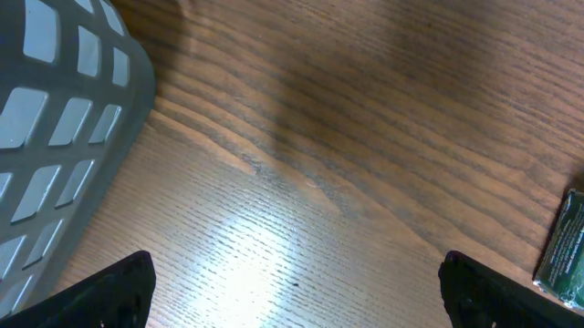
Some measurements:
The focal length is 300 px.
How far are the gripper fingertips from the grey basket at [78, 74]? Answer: The gap is 11.5 centimetres.
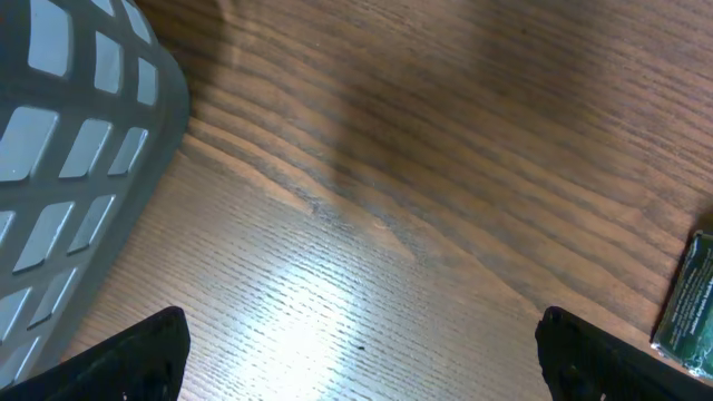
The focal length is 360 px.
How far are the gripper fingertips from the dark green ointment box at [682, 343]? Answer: The gap is 17.6 centimetres.
